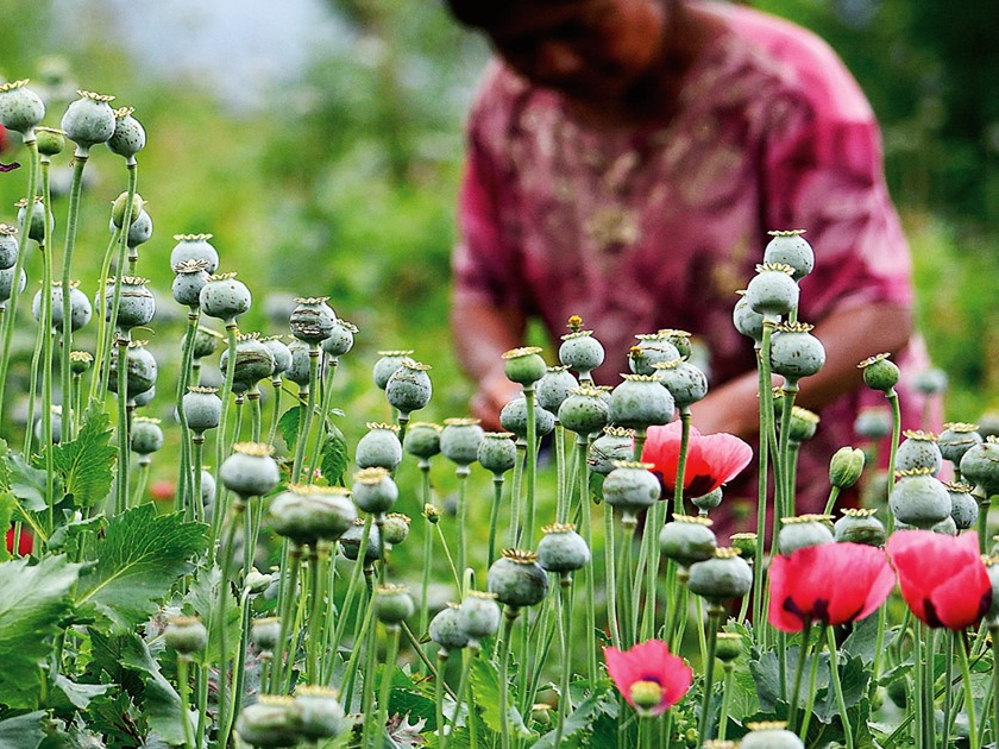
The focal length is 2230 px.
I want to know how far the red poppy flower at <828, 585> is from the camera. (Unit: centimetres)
133.2
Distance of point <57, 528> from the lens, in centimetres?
150.7
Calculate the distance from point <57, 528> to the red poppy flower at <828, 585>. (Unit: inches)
20.4
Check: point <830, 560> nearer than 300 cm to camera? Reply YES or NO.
YES.
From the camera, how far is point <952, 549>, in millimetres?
1341
